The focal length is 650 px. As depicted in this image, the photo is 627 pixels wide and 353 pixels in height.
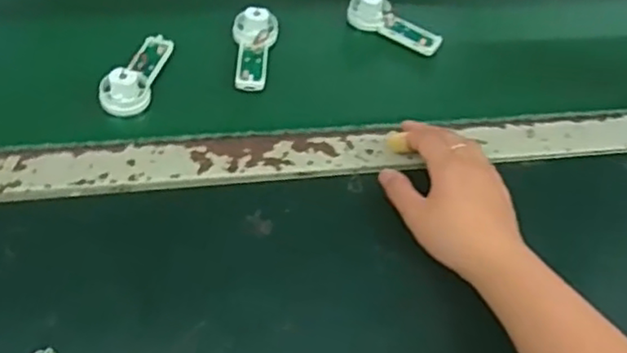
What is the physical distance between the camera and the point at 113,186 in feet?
1.54

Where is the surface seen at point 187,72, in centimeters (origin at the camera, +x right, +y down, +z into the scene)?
(-11.0, -8.9, 55.5)

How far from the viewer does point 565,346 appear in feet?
1.18

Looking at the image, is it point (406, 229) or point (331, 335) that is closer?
point (331, 335)

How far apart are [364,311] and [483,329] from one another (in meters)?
0.08

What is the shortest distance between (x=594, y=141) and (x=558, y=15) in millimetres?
175

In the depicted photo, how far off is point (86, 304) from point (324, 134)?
0.769ft

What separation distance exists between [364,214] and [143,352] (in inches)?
7.23

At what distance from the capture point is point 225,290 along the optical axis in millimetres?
425

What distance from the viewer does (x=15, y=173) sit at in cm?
46.2

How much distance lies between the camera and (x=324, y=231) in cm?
46.5

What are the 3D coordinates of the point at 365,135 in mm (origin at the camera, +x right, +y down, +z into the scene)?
(41, -33, 534)

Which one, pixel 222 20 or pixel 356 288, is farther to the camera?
pixel 222 20

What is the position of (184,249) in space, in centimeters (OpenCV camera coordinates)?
(-8.9, 5.0, 43.9)

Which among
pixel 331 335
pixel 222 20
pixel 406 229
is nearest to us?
pixel 331 335

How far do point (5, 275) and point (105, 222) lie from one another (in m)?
0.07

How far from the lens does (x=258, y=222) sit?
0.46 meters

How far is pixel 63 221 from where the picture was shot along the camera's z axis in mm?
445

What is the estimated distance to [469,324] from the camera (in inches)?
16.93

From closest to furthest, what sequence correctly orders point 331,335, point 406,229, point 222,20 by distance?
point 331,335
point 406,229
point 222,20

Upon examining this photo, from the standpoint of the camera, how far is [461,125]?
0.56 meters

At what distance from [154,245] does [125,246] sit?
0.02 m

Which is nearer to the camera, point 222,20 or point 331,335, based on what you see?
point 331,335
